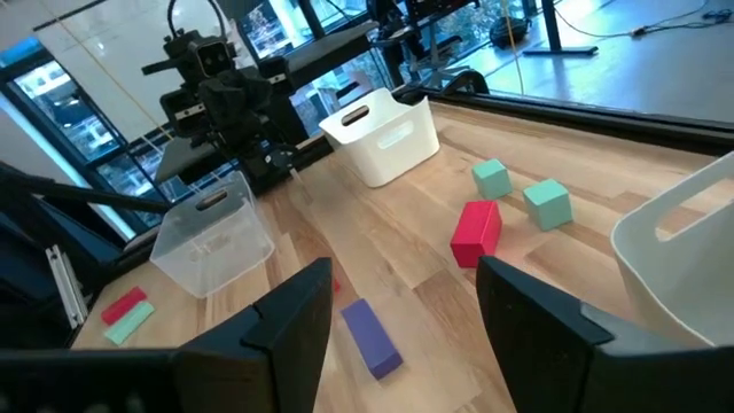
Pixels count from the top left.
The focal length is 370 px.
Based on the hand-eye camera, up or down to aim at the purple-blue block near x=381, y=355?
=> down
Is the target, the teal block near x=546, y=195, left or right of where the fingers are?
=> right
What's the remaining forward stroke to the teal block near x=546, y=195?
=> 21.0 cm
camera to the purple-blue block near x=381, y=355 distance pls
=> 27.9 cm
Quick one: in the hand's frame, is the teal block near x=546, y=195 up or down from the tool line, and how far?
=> down: 4.8 cm
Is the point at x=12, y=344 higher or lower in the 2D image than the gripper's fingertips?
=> lower
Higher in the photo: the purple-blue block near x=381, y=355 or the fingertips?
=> the fingertips
